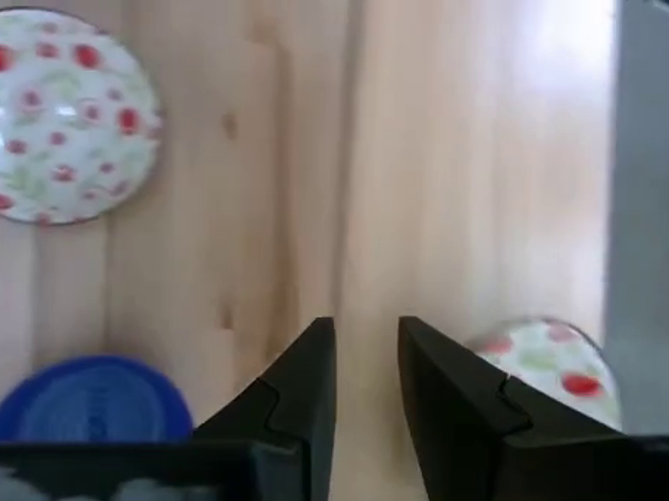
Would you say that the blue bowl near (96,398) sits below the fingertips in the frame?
Yes.
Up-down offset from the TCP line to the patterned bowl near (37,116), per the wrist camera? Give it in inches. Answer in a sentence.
In the tool frame, the up-or-down offset from the tool line to the patterned bowl near (37,116) is 1.5in up.
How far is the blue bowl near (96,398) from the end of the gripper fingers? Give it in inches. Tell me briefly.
The blue bowl near (96,398) lies roughly 11.0in from the fingertips.
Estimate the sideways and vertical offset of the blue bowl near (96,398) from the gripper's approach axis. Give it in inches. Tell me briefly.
Move the gripper 6.7in left and 5.5in down.
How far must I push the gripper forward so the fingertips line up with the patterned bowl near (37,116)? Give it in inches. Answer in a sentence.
In the pointing direction, the distance still to close between the jaws and the patterned bowl near (37,116) is 8.7in.
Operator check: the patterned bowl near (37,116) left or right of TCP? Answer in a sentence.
Measured against the claw, the patterned bowl near (37,116) lies left.
